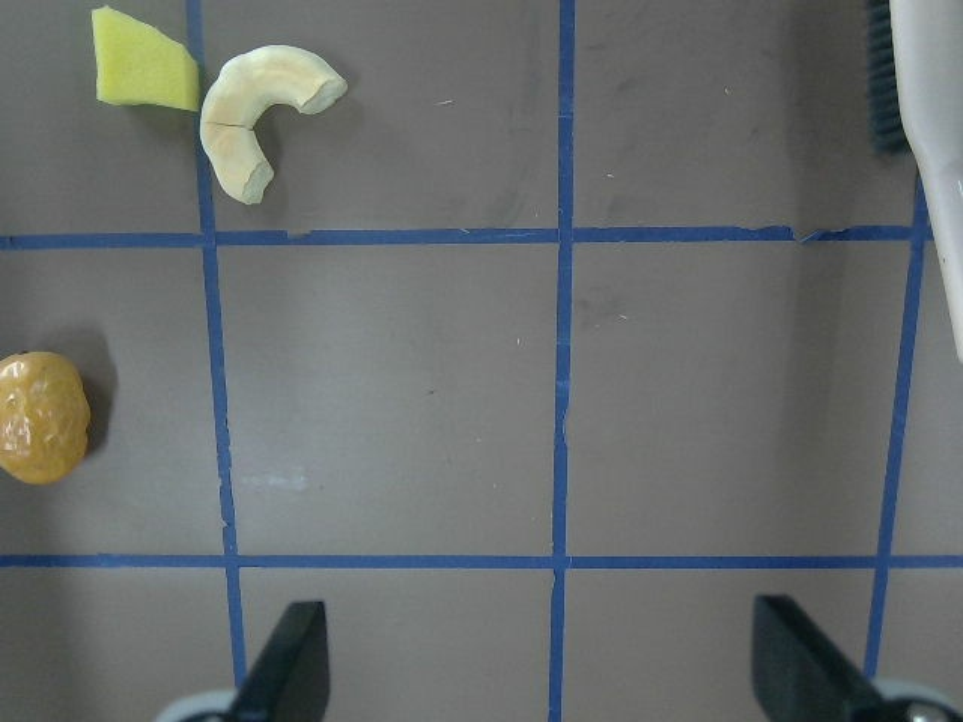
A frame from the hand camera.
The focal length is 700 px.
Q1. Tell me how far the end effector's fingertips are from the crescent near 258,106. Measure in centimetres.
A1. 39.5 centimetres

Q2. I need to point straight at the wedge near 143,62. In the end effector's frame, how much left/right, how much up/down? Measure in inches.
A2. left 9.0 inches, up 8.6 inches

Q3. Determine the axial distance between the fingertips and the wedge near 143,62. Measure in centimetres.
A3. 29.9 centimetres

